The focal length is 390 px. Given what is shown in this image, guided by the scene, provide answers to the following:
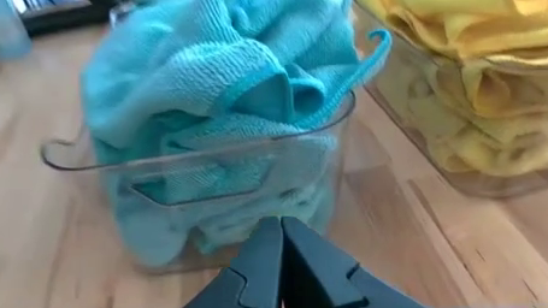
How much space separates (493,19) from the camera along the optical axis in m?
0.258

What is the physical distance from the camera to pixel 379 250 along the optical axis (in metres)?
0.260

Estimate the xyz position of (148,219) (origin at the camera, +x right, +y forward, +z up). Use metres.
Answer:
(-0.074, 0.223, -0.038)

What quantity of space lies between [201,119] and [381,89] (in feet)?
0.845

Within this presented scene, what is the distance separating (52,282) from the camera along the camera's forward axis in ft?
0.856

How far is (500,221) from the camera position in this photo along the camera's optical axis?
0.270m

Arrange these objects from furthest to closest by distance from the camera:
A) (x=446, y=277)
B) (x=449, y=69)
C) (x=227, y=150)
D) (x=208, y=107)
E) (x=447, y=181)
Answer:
(x=447, y=181) → (x=449, y=69) → (x=446, y=277) → (x=227, y=150) → (x=208, y=107)

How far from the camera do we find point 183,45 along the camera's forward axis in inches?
7.94

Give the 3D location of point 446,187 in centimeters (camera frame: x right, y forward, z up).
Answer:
(12.7, 29.8, -2.5)

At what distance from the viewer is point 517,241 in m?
0.257

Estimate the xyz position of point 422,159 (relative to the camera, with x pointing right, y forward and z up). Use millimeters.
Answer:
(118, 324, -5)

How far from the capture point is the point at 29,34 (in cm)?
64.8

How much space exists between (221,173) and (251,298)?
14.1 cm

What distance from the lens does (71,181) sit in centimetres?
34.4

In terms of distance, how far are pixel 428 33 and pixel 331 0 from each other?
3.51 inches

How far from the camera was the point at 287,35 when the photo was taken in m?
0.226

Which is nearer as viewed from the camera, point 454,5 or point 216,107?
point 216,107

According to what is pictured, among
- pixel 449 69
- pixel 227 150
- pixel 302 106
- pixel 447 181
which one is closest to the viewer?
pixel 227 150

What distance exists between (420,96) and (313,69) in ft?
0.385

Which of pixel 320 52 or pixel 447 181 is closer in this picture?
pixel 320 52

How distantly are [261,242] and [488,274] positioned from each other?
209 millimetres

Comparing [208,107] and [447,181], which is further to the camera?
[447,181]

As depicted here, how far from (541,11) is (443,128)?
0.094 metres
